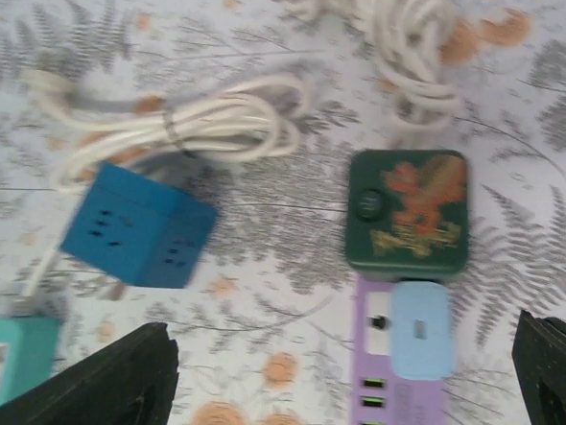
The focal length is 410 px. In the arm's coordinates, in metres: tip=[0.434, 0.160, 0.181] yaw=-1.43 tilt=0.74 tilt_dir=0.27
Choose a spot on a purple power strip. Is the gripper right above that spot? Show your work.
Purple power strip: pixel (412, 396)
Going straight down, the gripper lands at: (382, 332)
Offset right in the image ≈ 0.012 m
Offset up in the image ≈ -0.034 m
Image right, in the arm's axes = (cos(yaw), sin(yaw)) = (cos(-1.43), sin(-1.43)) = (0.140, -0.990)
Image up, in the arm's axes = (-sin(yaw), cos(yaw)) = (0.990, 0.140)
Move = offset right × image right + offset up × image up = 0.012 × (0.140, -0.990) + (-0.034) × (0.990, 0.140) = (-0.032, -0.017) m
New position = tip + move = (0.434, 0.160) + (-0.032, -0.017) = (0.402, 0.143) m
Distance to move = √((-0.032)² + (-0.017)²) = 0.036 m
Lined up (within 0.02 m)? 0.036 ≥ 0.02, so no
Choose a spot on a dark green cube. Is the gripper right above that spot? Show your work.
Dark green cube: pixel (407, 233)
Going straight down, the gripper lands at: (382, 332)
Offset right in the image ≈ 0.014 m
Offset up in the image ≈ 0.041 m
Image right, in the arm's axes = (cos(yaw), sin(yaw)) = (cos(-1.43), sin(-1.43)) = (0.140, -0.990)
Image up, in the arm's axes = (-sin(yaw), cos(yaw)) = (0.990, 0.140)
Move = offset right × image right + offset up × image up = 0.014 × (0.140, -0.990) + 0.041 × (0.990, 0.140) = (0.043, -0.008) m
New position = tip + move = (0.434, 0.160) + (0.043, -0.008) = (0.477, 0.152) m
Distance to move = √(0.043² + (-0.008)²) = 0.044 m
Lined up (within 0.02 m)? 0.044 ≥ 0.02, so no
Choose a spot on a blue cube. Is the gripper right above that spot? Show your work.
Blue cube: pixel (141, 227)
Going straight down, the gripper lands at: (382, 332)
Offset right in the image ≈ -0.136 m
Offset up in the image ≈ 0.056 m
Image right, in the arm's axes = (cos(yaw), sin(yaw)) = (cos(-1.43), sin(-1.43)) = (0.140, -0.990)
Image up, in the arm's axes = (-sin(yaw), cos(yaw)) = (0.990, 0.140)
Move = offset right × image right + offset up × image up = -0.136 × (0.140, -0.990) + 0.056 × (0.990, 0.140) = (0.036, 0.142) m
New position = tip + move = (0.434, 0.160) + (0.036, 0.142) = (0.470, 0.302) m
Distance to move = √(0.036² + 0.142²) = 0.146 m
Lined up (within 0.02 m)? 0.146 ≥ 0.02, so no
